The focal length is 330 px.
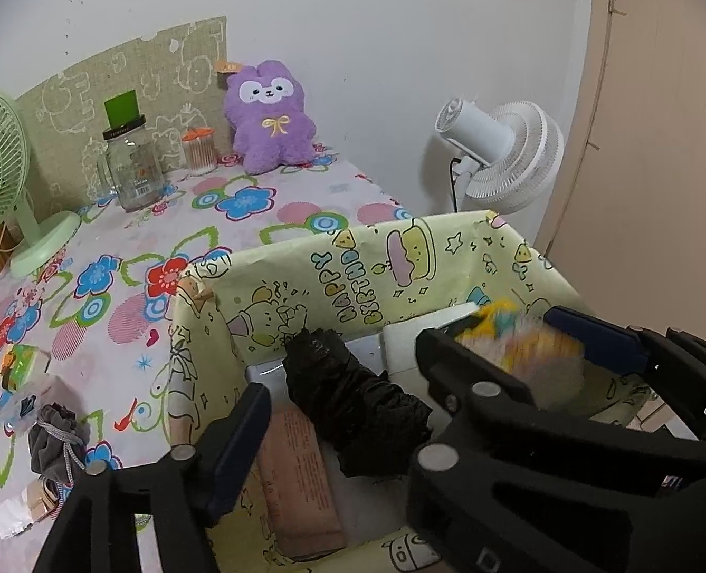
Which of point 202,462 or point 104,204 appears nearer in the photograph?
point 202,462

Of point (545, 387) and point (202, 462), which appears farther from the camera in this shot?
point (545, 387)

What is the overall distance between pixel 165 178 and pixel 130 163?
0.136 metres

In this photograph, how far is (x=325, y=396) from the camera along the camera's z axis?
0.169m

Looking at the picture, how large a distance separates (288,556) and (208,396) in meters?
0.093

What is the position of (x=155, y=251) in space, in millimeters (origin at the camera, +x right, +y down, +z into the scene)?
(-236, -44, 335)

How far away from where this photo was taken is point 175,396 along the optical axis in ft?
0.332

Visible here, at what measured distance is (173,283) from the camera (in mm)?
294

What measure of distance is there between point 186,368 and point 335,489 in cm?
10.5

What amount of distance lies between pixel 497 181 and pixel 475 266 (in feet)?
1.643

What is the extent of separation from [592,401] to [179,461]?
181 mm

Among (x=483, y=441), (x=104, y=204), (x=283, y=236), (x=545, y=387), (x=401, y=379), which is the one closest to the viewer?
(x=483, y=441)

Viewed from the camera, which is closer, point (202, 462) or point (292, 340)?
point (202, 462)

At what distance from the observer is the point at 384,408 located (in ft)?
0.484

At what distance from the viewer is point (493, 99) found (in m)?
0.717

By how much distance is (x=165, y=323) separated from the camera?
0.838ft

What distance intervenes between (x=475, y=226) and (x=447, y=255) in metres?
0.027

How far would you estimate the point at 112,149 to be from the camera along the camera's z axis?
0.350m

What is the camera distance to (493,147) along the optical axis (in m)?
0.592

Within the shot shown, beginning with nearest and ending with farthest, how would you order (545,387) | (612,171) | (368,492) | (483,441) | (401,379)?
(483,441) → (545,387) → (368,492) → (401,379) → (612,171)

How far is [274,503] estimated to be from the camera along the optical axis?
0.458 feet

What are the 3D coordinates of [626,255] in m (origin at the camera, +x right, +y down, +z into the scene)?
(0.873, -0.115, 0.765)

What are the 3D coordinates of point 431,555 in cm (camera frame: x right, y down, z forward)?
(2.1, 7.3, 6.4)
